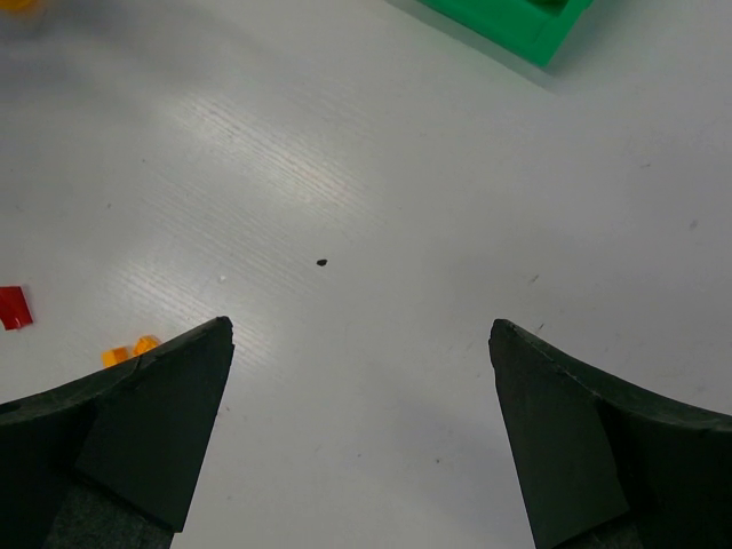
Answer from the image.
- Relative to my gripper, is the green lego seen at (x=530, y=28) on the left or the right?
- right
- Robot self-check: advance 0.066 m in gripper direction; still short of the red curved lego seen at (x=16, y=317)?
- yes
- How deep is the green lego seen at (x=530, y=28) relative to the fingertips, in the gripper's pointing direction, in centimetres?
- 23.1 cm
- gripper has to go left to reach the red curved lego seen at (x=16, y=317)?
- yes
